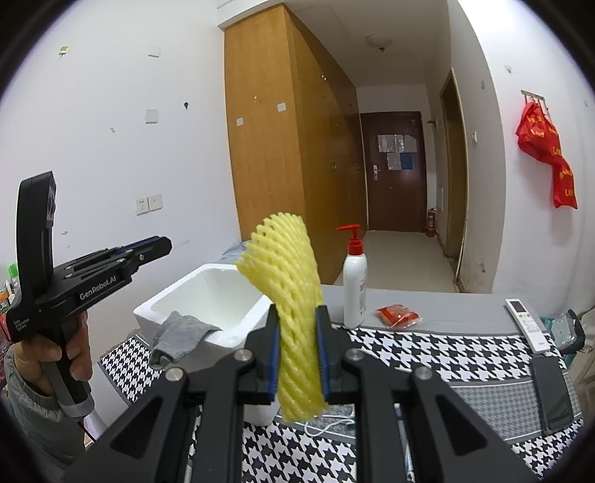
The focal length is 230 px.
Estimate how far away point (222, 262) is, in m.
1.513
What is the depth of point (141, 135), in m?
0.918
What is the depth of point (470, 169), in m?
1.378
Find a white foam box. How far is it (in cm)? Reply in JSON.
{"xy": [231, 340], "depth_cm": 18.7}
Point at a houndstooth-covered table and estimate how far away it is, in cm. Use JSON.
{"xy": [428, 349], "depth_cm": 32.4}
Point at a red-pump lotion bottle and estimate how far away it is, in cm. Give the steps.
Location: (355, 286)
Endpoints: (342, 277), (367, 275)
Size in the image = sqrt((367 - 342)^2 + (277 - 275)^2) = 25 px
Physical size ≈ 4.5 cm
Depth = focal length * physical size / size in the image = 230 * 4.5 / 25 = 41.4 cm
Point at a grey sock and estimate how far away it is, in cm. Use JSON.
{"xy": [182, 333], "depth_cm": 18.7}
